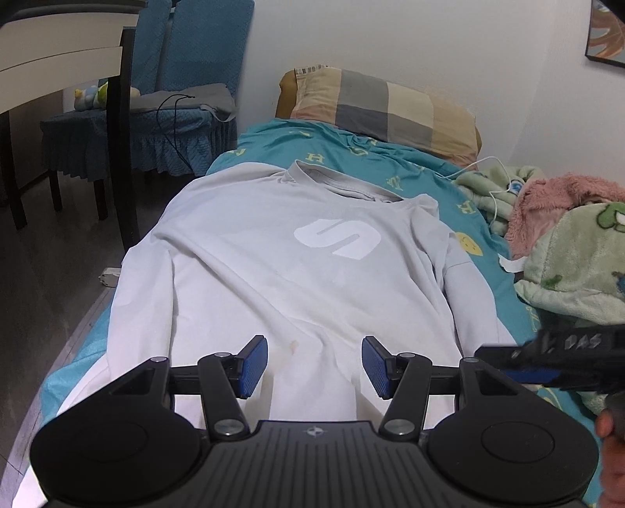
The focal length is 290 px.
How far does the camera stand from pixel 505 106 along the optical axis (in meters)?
0.893

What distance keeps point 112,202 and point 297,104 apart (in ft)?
3.059

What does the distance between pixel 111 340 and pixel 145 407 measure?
169mm

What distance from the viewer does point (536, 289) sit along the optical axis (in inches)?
15.65

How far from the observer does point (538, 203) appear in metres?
0.503

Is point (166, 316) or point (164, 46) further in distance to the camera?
point (164, 46)

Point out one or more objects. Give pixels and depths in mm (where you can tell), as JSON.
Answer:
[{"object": "pillow", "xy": [383, 110], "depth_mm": 858}, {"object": "shirt", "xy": [297, 266], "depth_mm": 301}, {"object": "teal printed bedsheet", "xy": [441, 176]}, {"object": "pale grey sweatshirt", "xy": [274, 274], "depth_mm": 277}]

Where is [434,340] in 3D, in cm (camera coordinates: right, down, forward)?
(11.0, 6.4, 24.8)

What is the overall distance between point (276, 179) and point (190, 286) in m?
0.274

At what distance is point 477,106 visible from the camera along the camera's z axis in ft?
3.075

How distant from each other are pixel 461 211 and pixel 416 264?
0.384 metres

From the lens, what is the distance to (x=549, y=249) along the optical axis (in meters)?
0.392

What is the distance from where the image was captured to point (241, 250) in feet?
0.973

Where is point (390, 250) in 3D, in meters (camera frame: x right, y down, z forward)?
(0.088, -0.024, 0.333)

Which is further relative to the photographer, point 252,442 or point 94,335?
point 94,335

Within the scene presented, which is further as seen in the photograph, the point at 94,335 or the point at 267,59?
the point at 267,59

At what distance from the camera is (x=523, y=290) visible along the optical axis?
413 mm

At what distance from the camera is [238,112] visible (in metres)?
1.196
